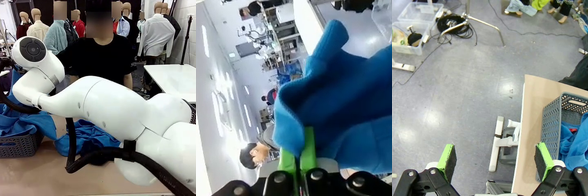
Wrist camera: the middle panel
Q: Compared with the point at (240, 25), is the point at (199, 99) closer to the camera? Reply YES or NO.
A: YES
Q: How far off is the point at (199, 99) from the point at (207, 107)?
A: 28 centimeters
Q: From where the camera is, is the point at (223, 119) the more distant one compared to the point at (207, 107)? Reply YES or NO.
A: YES
Q: The point at (379, 24) and the point at (229, 170): which is further from the camera?
A: the point at (229, 170)
Q: distance camera the point at (249, 97)
A: 779 centimeters
Q: Say how far the point at (229, 170) is from the point at (249, 97).
A: 327 centimeters
